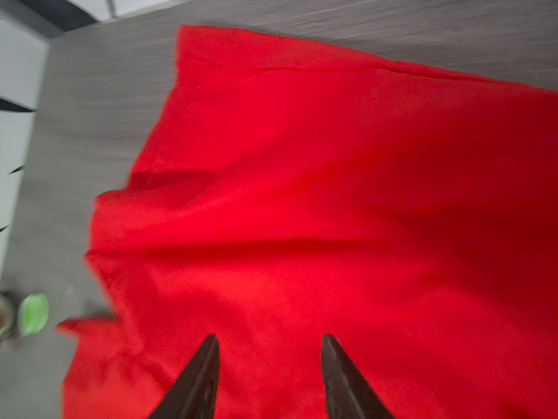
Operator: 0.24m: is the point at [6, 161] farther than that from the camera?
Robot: yes
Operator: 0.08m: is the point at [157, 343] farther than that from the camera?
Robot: yes
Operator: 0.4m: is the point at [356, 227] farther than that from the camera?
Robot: no
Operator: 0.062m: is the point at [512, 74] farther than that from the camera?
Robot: yes
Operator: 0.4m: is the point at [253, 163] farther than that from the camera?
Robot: no
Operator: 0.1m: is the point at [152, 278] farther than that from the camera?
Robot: yes
